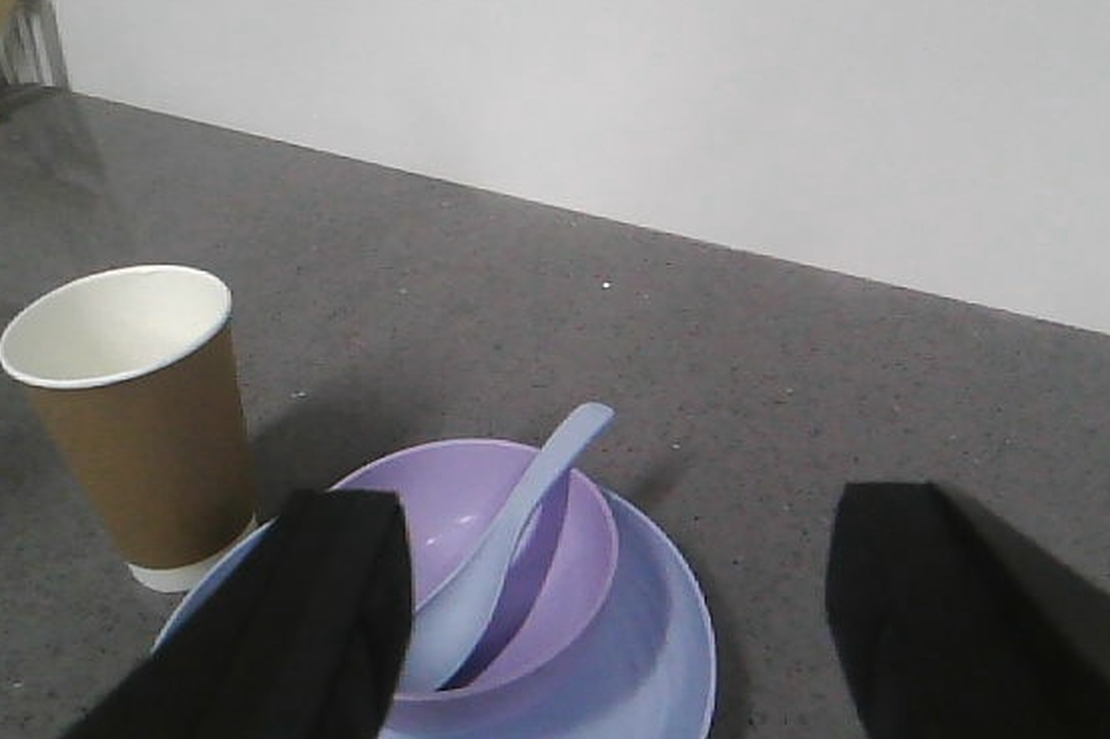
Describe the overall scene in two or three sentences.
A brown paper cup stands on a dark speckled surface beside a pale blue plate holding a purple bowl with a light blue spoon in it. A plain pale wall rises behind the surface. Two dark gripper fingers reach in from the bottom of the view.
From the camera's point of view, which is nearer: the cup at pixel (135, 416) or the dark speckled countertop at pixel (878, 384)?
the cup
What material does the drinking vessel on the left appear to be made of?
It appears to be made of paper.
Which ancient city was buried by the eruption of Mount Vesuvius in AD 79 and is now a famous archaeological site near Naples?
The city was Pompeii.
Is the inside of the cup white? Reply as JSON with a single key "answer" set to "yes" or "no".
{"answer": "yes"}
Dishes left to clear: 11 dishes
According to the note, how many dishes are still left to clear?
There are 11 dishes left to clear.
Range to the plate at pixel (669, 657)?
around 413 mm
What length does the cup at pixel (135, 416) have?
around 138 mm
